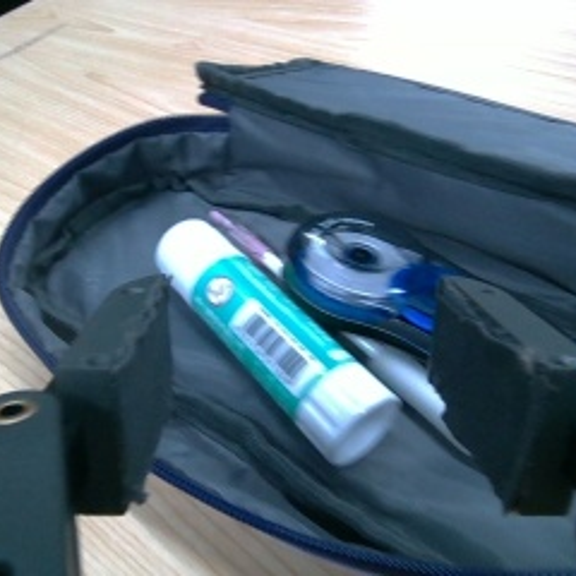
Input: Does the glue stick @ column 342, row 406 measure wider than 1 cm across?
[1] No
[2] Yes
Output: 2
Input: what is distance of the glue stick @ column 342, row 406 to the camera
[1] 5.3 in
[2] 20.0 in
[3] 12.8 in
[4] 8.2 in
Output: 1
